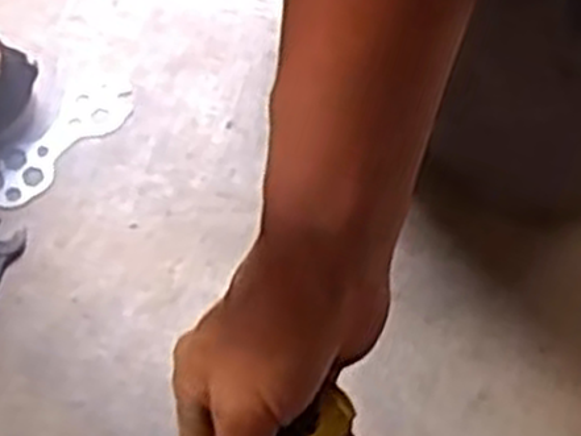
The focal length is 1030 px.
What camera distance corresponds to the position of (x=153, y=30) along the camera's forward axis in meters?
0.768

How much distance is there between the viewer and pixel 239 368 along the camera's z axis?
0.396 m

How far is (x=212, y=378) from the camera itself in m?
0.408

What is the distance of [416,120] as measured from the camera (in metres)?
0.382

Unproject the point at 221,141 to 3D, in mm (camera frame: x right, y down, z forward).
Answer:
(-48, -54, 722)

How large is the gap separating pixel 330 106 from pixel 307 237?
0.051 m

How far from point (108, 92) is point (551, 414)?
37.2cm

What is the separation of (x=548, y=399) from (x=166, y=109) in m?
0.325

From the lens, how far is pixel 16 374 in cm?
63.9

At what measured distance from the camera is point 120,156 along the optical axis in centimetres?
71.3

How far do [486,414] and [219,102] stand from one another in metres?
0.283

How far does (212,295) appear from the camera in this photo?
2.182ft

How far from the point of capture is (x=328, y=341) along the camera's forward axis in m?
0.401

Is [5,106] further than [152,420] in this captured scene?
Yes

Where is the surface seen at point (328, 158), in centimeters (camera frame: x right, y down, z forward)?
(1.4, -2.2, 37.9)

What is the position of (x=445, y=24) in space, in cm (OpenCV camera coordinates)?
(5.5, -6.9, 36.4)

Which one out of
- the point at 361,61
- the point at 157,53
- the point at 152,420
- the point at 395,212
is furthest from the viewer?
the point at 157,53

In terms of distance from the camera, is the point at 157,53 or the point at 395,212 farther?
the point at 157,53

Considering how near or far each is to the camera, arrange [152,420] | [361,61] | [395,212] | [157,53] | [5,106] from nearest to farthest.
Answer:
[361,61]
[395,212]
[152,420]
[5,106]
[157,53]

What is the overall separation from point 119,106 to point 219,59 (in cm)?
8.3

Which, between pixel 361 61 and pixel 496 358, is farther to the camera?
pixel 496 358

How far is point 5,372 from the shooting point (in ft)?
2.094

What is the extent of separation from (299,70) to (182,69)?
1.298 feet
